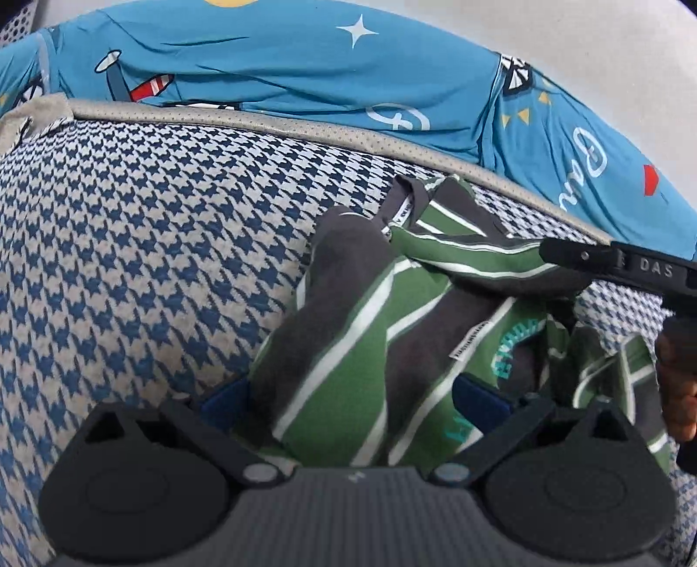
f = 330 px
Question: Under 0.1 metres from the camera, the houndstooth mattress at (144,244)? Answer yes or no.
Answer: no

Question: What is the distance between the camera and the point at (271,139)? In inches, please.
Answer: 12.4 inches

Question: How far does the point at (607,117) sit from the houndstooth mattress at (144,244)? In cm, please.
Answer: 65.0 centimetres

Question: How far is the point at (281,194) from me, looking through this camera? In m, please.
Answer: 0.258 metres

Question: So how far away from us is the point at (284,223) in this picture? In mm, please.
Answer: 239 millimetres

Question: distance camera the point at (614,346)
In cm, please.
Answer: 26.1 centimetres

